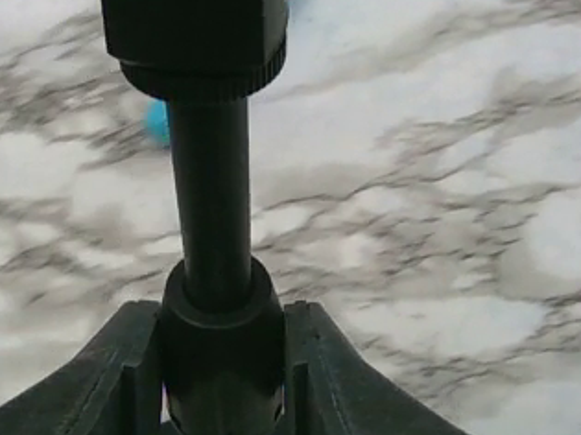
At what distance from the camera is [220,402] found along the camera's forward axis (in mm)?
133

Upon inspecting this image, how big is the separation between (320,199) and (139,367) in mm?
208

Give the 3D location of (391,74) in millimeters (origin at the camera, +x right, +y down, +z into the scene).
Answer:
(48, -68, 349)

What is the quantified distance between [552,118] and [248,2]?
26.9 centimetres

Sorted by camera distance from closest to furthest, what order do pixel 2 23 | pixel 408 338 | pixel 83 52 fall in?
1. pixel 408 338
2. pixel 83 52
3. pixel 2 23

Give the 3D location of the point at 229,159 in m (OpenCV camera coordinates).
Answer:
(-0.009, -0.008, 0.102)

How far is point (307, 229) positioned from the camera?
1.030ft

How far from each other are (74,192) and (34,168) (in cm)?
3.1

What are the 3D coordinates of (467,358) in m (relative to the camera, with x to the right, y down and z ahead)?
(0.066, 0.053, 0.274)

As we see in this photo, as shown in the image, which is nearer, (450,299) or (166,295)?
(166,295)

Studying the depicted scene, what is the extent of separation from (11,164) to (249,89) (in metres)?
0.307

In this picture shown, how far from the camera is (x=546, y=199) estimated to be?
0.301 metres

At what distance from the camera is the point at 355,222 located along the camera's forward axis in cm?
31.2

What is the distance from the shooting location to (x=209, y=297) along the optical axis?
0.398 feet

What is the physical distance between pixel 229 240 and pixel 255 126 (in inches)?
9.41

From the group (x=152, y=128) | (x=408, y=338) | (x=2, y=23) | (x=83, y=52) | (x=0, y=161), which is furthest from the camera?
(x=2, y=23)

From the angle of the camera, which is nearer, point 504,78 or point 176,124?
point 176,124

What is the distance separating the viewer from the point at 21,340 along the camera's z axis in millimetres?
311

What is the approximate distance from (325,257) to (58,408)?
0.221 metres

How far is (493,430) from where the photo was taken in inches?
10.22

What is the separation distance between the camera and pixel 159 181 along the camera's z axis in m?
0.341

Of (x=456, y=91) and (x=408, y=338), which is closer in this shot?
(x=408, y=338)

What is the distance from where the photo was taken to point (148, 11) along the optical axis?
0.265ft
